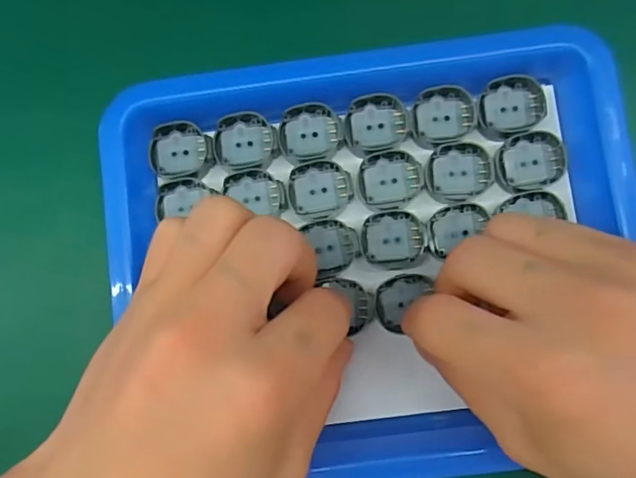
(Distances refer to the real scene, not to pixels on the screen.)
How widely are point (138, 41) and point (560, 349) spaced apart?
40.1cm

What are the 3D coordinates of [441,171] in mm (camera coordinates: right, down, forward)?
(54, -30, 234)

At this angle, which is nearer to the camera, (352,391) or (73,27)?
(352,391)

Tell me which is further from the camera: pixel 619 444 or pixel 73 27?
pixel 73 27

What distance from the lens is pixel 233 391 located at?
14.4 centimetres

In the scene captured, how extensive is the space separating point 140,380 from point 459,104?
0.567 ft

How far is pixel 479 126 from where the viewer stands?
0.235 metres

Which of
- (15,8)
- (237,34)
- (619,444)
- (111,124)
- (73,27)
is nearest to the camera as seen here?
(619,444)

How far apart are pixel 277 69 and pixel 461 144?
0.089 m

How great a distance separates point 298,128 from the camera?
9.35 inches

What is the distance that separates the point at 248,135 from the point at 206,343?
11.8 centimetres

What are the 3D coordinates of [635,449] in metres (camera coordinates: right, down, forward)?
(0.086, 0.057, 0.144)

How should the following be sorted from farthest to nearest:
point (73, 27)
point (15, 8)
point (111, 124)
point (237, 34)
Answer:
1. point (237, 34)
2. point (73, 27)
3. point (15, 8)
4. point (111, 124)

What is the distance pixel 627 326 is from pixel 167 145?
7.55 inches

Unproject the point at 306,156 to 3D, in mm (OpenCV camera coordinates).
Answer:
(-5, -37, 237)

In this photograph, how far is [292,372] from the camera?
0.150 m

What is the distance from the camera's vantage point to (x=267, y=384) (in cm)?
14.6

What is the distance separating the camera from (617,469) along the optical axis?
149 mm

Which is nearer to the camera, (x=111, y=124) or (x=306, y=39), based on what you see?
(x=111, y=124)

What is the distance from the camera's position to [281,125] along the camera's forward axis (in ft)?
0.782

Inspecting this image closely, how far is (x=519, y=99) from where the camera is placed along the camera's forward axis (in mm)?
234

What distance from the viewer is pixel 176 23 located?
44.9 centimetres

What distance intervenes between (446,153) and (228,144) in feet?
0.319
